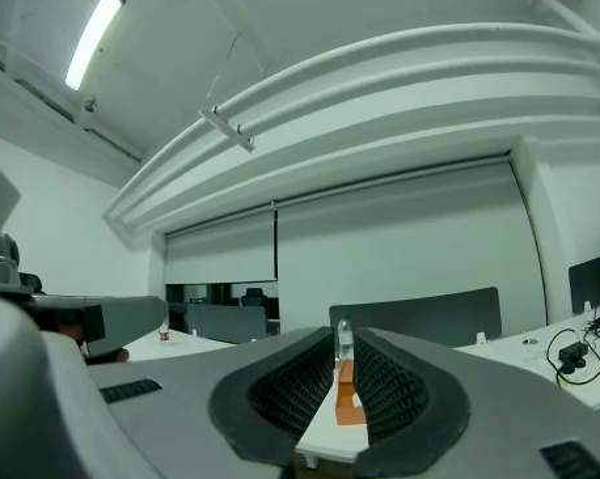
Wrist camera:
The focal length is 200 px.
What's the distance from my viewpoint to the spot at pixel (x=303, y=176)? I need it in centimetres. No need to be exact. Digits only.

134

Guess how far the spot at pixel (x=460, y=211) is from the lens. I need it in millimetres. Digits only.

957

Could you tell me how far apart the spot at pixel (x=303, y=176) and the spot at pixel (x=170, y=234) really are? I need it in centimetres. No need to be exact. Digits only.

217

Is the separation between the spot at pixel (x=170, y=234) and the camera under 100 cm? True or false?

False

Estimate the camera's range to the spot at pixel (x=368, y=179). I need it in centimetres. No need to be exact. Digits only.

128

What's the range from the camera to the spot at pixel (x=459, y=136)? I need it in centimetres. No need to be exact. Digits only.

84

